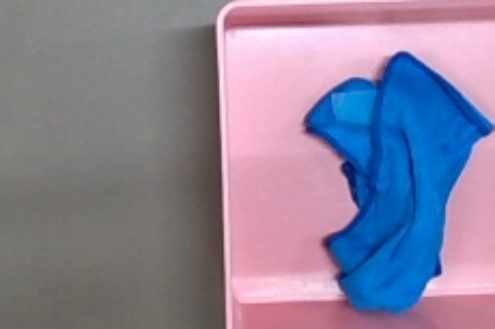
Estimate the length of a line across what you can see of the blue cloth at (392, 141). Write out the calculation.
True size ≈ 17.5 cm
Edges: (340, 285), (421, 62)
Size in the image = √((421 - 340)² + (285 - 62)²) = 237 px
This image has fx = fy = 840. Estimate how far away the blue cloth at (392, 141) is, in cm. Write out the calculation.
Depth = focal length · true size / size in the image = 840 · 17.5 / 237 = 62.0 cm
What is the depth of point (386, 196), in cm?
61.4
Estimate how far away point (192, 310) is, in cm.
65.9
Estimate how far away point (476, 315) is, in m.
0.618
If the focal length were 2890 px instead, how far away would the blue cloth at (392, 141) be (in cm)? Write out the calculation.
Depth = focal length · true size / size in the image = 2890 · 17.5 / 237 = 213.4 cm
